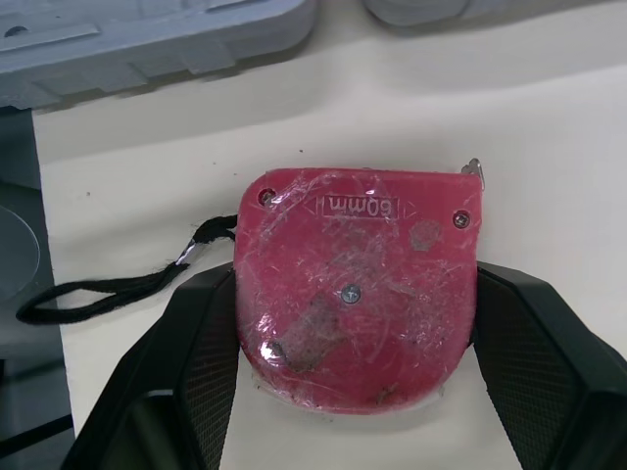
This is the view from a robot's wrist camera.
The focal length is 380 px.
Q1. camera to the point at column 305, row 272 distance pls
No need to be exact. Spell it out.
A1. nine centimetres

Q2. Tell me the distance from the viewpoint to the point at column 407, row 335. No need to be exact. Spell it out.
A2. eight centimetres

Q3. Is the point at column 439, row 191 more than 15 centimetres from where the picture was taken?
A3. nope

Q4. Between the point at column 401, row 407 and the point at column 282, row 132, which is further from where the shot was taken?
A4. the point at column 282, row 132

